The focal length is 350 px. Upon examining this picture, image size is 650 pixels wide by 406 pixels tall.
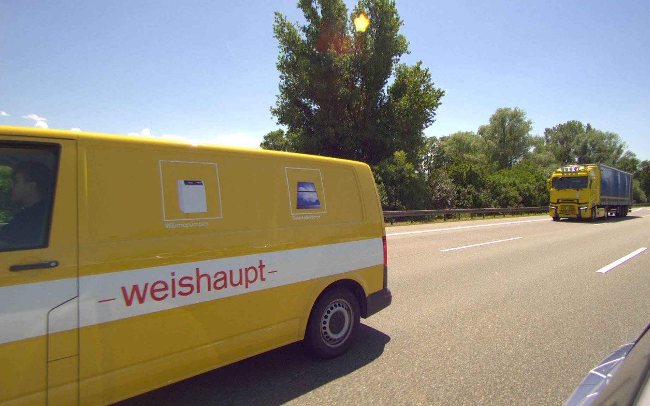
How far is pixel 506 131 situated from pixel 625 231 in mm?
47129

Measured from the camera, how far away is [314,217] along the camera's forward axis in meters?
3.18

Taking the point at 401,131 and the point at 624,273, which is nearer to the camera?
the point at 624,273

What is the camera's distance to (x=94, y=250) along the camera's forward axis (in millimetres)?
2024

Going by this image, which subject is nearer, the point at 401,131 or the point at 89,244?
the point at 89,244

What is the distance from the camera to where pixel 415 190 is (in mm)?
25131

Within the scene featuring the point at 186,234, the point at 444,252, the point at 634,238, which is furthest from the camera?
the point at 634,238

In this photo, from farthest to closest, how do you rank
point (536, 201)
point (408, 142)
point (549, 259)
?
point (536, 201), point (408, 142), point (549, 259)

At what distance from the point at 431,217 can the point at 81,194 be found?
75.9 feet

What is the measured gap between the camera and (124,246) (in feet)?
6.97

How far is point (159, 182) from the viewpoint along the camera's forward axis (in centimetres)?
265

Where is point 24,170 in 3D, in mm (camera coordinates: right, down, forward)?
(-2658, -276, 3046)

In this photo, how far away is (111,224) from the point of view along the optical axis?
2.29m

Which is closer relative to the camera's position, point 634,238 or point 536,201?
point 634,238

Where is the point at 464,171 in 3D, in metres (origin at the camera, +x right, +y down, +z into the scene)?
(13.59, -2.96, 33.96)

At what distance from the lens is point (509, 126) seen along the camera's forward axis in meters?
57.5

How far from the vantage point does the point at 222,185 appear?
8.71 ft

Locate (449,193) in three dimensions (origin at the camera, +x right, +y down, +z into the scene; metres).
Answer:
(10.21, -0.72, 28.67)

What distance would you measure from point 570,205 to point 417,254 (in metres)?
21.9

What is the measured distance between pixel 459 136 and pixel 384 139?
111 ft

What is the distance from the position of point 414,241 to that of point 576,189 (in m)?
19.7

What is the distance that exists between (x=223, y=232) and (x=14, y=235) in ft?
3.78

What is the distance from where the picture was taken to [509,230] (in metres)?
16.1
